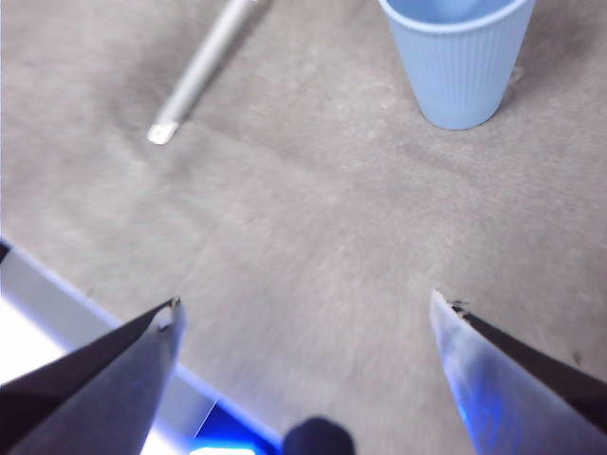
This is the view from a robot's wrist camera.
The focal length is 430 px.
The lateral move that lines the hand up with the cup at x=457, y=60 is 3.0 in right.
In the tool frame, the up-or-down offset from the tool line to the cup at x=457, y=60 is 2.8 in up.
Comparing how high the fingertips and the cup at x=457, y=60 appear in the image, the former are lower.
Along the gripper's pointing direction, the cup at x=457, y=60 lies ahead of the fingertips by 4.8 in.
